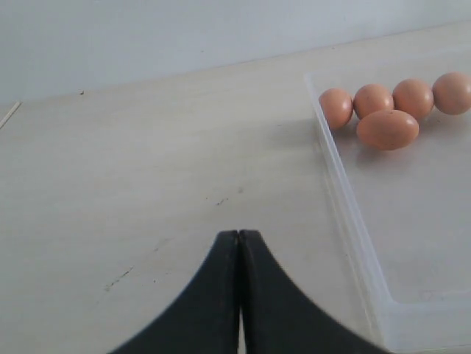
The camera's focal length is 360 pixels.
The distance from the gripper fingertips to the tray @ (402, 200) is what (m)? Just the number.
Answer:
0.262
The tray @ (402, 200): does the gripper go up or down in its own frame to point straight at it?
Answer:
down
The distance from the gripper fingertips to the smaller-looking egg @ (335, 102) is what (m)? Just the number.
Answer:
0.318
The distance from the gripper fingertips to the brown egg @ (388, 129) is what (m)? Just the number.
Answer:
0.290
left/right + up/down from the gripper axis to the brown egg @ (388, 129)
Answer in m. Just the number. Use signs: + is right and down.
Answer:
0.150, 0.026
